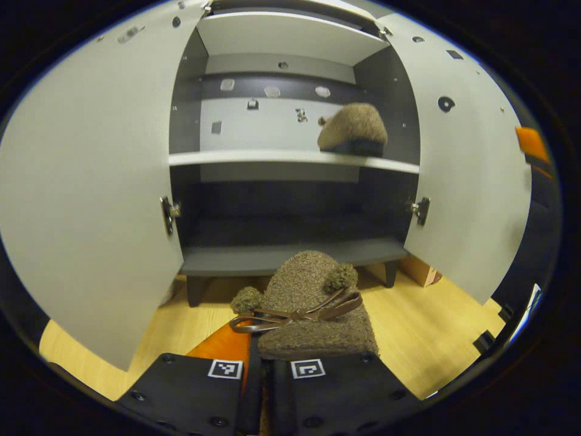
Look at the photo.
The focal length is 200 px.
(1) The point at (403, 240) — depth in mm? Roughly is fine.
Solution: Looks like 399 mm.
(2) I want the one farther from the camera, the point at (124, 135) or the point at (215, 324).
Solution: The point at (215, 324), by depth.
(3) What distance separates the point at (124, 135) from the point at (318, 201) in mm? Roughly is fine.
Solution: That's roughly 494 mm.
(4) Which object has the greater depth, the point at (318, 201) or the point at (409, 290)?
Solution: the point at (318, 201)
(5) depth check: the point at (298, 278) beyond the point at (264, 247)? Yes or no?
Solution: No
